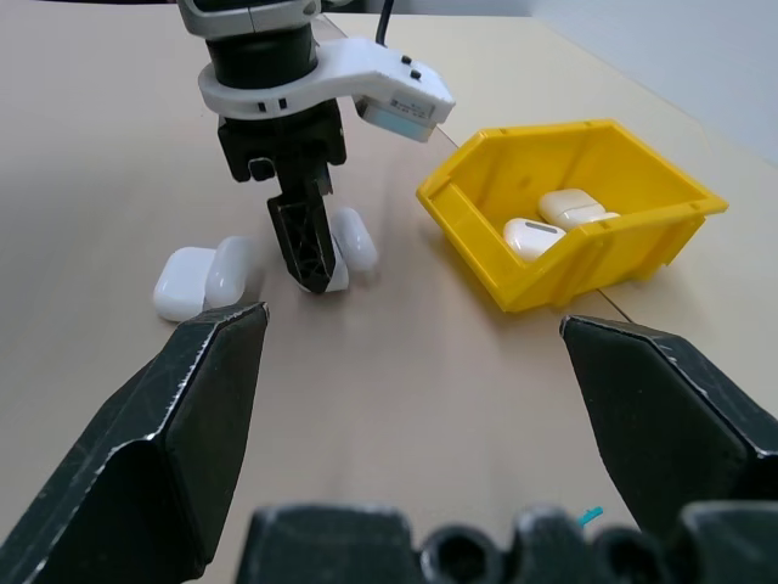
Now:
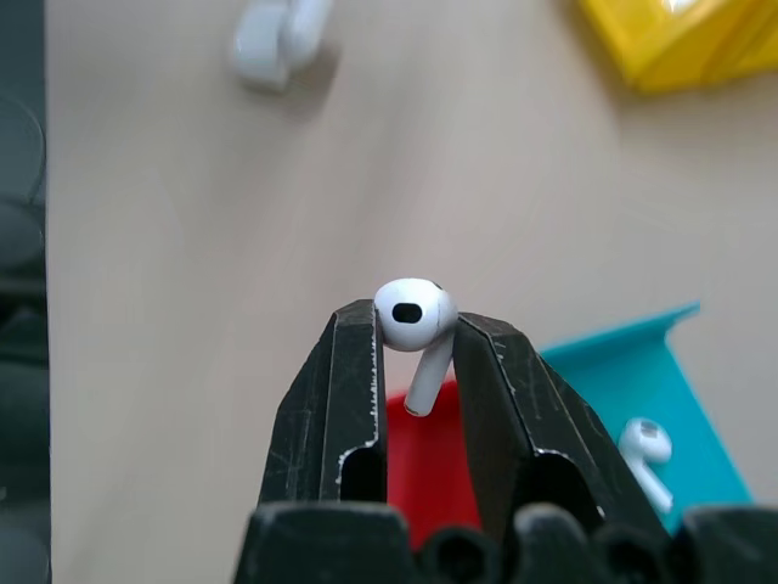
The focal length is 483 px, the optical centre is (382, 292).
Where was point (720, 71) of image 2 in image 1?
[564, 297]
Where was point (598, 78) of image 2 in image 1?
[478, 303]
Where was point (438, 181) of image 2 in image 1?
[360, 406]
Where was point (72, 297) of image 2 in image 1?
out of view
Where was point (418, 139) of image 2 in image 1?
[338, 367]
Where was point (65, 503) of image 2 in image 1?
out of view
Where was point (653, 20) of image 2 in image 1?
[511, 264]
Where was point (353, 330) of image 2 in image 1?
on the gripper
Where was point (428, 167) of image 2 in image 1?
[350, 393]
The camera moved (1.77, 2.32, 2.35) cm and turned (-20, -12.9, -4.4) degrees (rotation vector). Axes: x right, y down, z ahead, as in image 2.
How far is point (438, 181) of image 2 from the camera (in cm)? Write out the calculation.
Match in image 1: (360, 406)
Lens distortion: small
Corrected for the turn = (360, 406) rotated by (20, 12.9, 4.4) degrees = (468, 237)
Shift in y = 237 − 181 = 56 px
Pixels from centre = 237 − 292 = -55 px
Depth = (focal length × move down − pixels from centre × move ahead) ÷ shift = (483 × 2.32 − (-55) × 2.35) ÷ 56 = (1120.56 − (-129.25)) ÷ 56 = 1249.81 ÷ 56 = 22.3 cm
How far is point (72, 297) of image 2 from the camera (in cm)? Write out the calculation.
Match in image 1: out of view, so can't triangulate
Depth ≈ 19.4 cm
